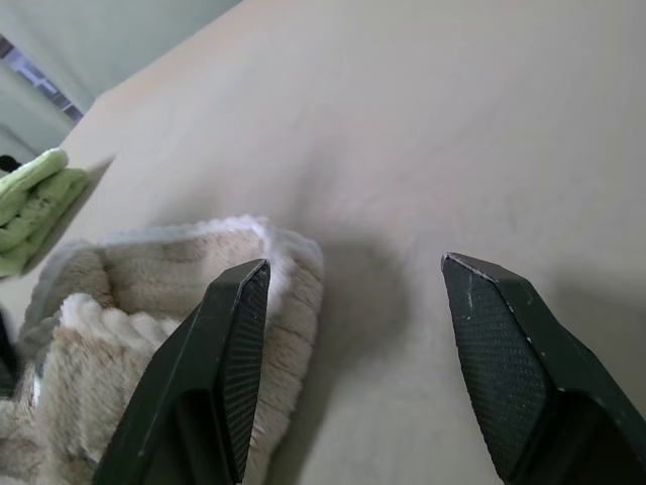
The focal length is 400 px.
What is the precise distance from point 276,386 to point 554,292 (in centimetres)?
8.5

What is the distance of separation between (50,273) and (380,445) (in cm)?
16.2

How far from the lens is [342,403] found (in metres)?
0.119

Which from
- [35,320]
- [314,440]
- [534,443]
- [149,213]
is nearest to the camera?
[534,443]

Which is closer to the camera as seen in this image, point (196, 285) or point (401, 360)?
point (401, 360)

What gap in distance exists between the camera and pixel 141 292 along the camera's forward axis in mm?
184

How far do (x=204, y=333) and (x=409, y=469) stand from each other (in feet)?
0.223

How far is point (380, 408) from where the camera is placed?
0.113 meters

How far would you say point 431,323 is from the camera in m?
0.120

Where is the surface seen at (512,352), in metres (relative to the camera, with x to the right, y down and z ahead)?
(0.034, 0.019, 0.068)

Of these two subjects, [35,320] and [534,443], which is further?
[35,320]

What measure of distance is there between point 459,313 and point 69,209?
19.00 inches

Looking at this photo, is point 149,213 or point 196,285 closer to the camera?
point 196,285

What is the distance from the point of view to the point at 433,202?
0.499 ft

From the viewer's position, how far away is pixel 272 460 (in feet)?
0.393

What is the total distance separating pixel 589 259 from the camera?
109 millimetres

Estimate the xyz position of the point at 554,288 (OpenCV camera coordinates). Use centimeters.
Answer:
(6.6, 1.3, 10.9)

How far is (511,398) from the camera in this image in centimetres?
6.8

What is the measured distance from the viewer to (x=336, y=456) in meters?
0.112

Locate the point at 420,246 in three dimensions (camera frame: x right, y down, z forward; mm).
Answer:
(37, 1, 141)

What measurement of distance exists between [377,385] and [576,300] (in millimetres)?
59

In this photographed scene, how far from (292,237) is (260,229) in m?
0.012

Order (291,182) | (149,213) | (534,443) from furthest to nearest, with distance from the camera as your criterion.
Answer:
1. (149,213)
2. (291,182)
3. (534,443)
